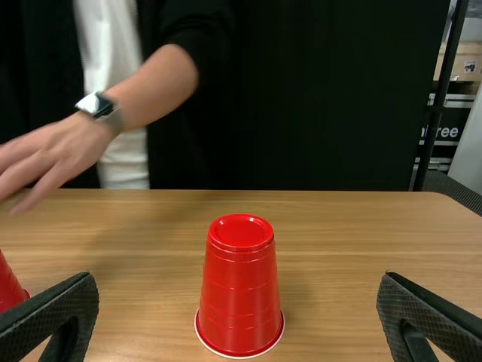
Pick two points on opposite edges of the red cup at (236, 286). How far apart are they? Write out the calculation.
Real size ≈ 7.5 cm
Endpoints: (202, 291), (277, 282)
Size in the image = sqrt((277 - 202)^2 + (291 - 282)^2) = 76 px
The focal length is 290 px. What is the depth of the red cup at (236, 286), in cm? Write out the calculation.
Distance from the camera = focal length * real size / size in the image = 290 * 7.5 / 76 = 28.6 cm
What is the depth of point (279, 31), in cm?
72.1
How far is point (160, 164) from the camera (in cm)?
66.7
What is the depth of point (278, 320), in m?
0.301
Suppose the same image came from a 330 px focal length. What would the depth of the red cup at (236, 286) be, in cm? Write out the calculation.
Distance from the camera = focal length * real size / size in the image = 330 * 7.5 / 76 = 32.6 cm
